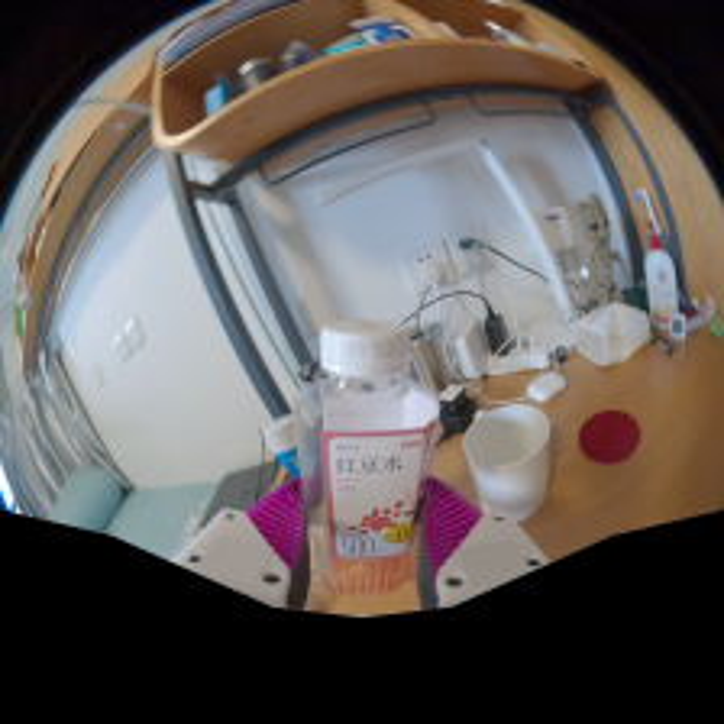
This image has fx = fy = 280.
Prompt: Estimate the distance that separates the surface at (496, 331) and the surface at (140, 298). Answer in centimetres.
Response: 86.5 cm

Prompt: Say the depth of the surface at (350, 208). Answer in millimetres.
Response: 474 mm

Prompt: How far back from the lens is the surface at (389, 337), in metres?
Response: 0.101 m

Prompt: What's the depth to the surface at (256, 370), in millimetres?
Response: 363 mm

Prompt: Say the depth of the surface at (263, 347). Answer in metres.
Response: 0.587 m

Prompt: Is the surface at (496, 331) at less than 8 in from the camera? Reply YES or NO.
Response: NO

